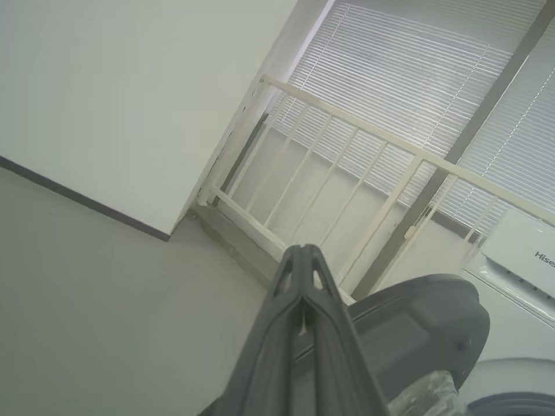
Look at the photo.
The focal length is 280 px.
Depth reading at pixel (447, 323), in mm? 206
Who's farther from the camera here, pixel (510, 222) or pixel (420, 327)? pixel (510, 222)
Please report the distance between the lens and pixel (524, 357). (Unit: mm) 377
